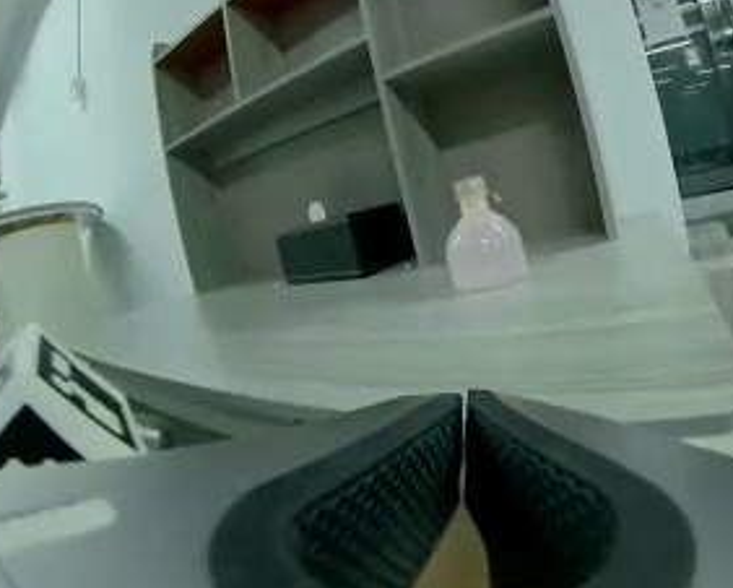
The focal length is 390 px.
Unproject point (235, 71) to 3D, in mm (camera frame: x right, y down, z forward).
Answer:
(-257, -388, 648)

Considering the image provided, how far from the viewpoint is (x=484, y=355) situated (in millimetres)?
233

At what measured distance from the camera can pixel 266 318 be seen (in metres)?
0.505

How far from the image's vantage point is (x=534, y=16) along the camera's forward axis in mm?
346

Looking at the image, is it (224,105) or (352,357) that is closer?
(352,357)

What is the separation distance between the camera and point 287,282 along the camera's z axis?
0.751m

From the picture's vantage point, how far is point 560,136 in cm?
48.1

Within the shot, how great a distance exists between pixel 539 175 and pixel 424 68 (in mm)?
230

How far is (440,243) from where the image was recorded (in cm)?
57.0

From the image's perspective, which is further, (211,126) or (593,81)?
(211,126)

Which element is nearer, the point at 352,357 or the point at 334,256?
the point at 352,357

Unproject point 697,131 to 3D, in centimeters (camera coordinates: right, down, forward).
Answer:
(234.8, -109.0, 199.7)

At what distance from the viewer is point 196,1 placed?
0.856m

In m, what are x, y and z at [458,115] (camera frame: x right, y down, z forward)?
(0.138, -0.278, 0.560)

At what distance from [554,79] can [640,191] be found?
20.5 centimetres

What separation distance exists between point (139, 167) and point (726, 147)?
11.192ft

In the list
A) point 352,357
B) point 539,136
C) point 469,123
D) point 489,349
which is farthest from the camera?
point 469,123

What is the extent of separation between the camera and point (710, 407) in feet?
0.364

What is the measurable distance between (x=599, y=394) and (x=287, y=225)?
779 mm

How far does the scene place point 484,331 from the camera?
26.7cm

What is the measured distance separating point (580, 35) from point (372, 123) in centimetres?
38.2

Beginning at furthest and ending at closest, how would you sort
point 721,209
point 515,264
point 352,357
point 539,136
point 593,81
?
point 721,209
point 539,136
point 593,81
point 515,264
point 352,357

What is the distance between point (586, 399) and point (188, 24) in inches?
47.49
